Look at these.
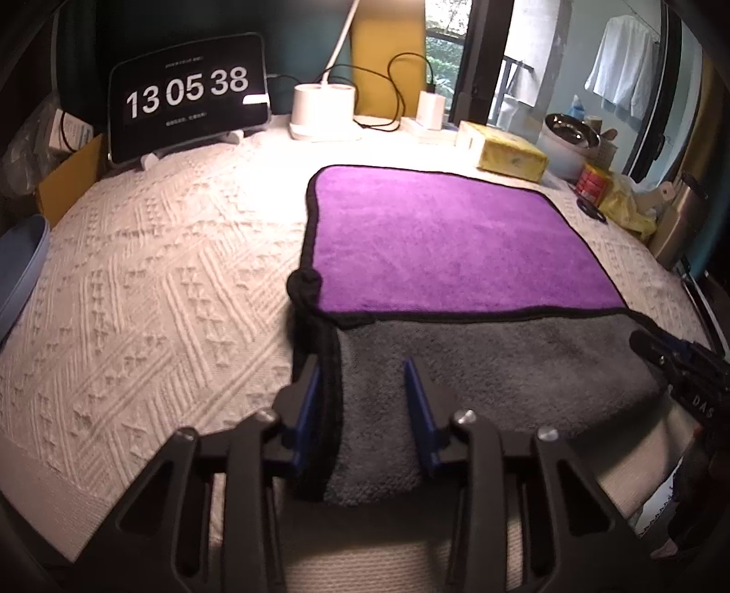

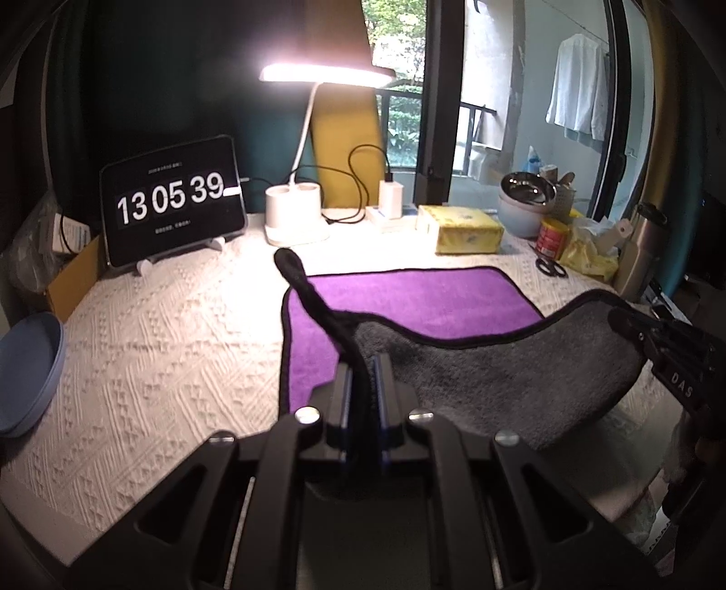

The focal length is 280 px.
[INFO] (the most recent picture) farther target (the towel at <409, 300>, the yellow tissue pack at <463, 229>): the yellow tissue pack
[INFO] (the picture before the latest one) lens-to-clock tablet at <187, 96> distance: 26cm
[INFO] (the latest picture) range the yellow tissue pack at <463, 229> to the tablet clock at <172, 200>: 46cm
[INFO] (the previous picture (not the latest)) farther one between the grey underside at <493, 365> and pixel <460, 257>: pixel <460, 257>
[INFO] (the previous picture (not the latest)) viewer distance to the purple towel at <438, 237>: 21cm
